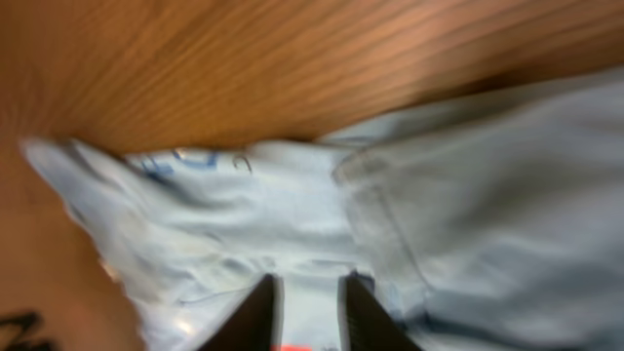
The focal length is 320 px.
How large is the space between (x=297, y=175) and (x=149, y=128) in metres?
0.142

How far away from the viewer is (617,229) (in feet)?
0.465

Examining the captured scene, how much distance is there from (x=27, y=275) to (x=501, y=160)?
0.695 m

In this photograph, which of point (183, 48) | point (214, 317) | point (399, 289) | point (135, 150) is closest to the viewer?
point (399, 289)

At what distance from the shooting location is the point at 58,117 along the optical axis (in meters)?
0.310

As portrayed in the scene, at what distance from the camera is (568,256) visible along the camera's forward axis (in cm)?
15.3

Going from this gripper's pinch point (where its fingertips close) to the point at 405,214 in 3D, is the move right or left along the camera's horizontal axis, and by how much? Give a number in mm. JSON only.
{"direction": "right", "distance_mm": 53}

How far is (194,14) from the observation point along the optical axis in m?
0.204

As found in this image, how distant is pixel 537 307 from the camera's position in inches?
6.53

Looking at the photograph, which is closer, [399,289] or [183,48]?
[399,289]

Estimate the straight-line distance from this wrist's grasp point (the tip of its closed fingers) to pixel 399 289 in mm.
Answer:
111

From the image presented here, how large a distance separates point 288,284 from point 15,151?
1.212ft

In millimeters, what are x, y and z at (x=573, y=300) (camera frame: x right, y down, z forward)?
(133, 64, 157)

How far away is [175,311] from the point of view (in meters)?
0.364

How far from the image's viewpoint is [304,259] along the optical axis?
0.245 metres

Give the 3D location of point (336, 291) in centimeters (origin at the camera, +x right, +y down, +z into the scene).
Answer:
(2.2, 9.2, 24.8)

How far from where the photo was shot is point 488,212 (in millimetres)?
163

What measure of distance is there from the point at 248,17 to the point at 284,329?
0.263 meters

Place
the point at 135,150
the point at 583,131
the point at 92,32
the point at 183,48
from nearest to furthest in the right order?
the point at 583,131
the point at 183,48
the point at 92,32
the point at 135,150

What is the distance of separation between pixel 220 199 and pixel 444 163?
16.6cm

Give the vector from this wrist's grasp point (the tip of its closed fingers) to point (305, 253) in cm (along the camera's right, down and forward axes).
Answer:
(-0.2, 2.5, 14.5)

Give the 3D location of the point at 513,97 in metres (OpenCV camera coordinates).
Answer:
(0.097, -0.037, 0.149)

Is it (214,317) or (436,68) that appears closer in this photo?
(436,68)

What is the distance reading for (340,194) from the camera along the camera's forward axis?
0.196m

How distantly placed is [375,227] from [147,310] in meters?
0.343

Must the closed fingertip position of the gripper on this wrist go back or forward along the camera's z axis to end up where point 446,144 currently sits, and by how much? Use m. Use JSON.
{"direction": "forward", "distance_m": 0.068}

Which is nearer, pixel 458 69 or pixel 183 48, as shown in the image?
pixel 458 69
